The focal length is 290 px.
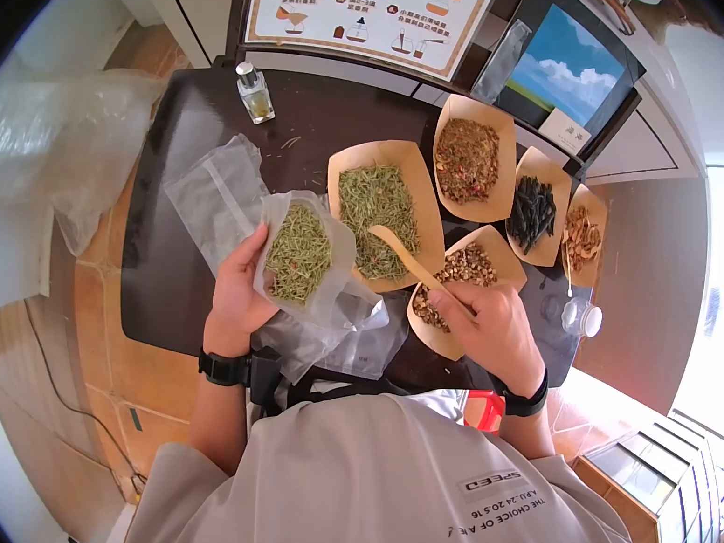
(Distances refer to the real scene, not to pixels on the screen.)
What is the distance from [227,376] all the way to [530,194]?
47.4 cm

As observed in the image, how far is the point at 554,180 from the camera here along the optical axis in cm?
37.5

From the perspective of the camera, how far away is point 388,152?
0.325 metres

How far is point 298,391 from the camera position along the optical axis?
0.362 m

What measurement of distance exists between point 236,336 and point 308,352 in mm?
91

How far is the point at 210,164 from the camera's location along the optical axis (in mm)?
297

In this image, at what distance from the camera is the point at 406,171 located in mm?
339

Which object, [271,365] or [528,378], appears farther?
[271,365]

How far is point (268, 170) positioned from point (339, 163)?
0.087 m

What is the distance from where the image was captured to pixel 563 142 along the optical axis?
0.371 metres

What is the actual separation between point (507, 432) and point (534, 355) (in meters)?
0.132

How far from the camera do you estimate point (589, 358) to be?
122.7cm

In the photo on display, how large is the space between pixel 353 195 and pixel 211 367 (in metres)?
0.260

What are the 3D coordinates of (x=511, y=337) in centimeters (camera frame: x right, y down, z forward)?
(13.6, 5.8, 23.0)

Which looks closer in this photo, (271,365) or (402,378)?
(271,365)

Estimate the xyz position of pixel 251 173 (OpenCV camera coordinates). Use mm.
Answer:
(-133, -119, 312)

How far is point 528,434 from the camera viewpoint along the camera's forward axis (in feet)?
0.817

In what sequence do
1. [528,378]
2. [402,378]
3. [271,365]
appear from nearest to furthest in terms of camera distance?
[528,378] → [271,365] → [402,378]

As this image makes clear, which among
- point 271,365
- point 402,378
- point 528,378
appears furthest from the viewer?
point 402,378

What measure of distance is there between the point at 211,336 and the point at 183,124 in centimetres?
199.4

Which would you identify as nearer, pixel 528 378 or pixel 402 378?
pixel 528 378

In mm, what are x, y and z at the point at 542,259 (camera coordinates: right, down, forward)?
(266, -23, 364)

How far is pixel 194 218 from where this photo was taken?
30.3 centimetres
